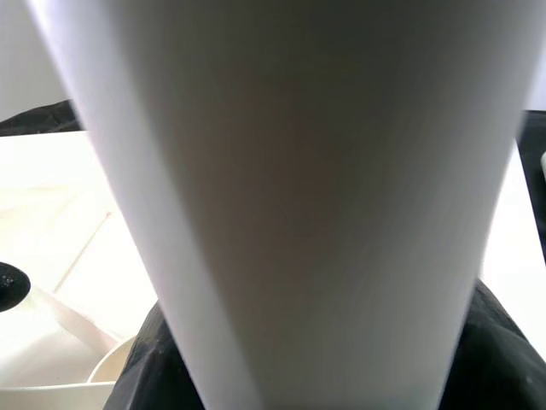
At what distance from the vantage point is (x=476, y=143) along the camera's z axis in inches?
1.88

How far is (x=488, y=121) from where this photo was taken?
47 millimetres

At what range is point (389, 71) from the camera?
0.042m

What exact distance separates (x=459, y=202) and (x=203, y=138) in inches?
1.50

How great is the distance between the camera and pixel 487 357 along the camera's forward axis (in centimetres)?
6.1

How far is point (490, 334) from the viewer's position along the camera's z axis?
61 millimetres

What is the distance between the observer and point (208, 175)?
4.8 cm

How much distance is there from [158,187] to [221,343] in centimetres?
2.9

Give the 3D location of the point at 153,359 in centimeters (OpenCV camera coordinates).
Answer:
(-2.1, 2.7, 6.0)

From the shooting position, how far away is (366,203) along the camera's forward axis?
4.7cm

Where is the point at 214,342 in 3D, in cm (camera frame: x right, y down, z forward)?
(-1.0, 2.5, 6.0)

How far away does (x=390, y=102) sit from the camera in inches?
1.71

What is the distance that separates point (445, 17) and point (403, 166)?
0.71 inches

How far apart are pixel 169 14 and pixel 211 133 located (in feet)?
0.047

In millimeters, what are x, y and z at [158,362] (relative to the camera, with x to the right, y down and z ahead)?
(-20, 28, 59)

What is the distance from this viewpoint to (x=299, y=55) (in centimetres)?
4.1

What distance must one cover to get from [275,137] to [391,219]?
20mm
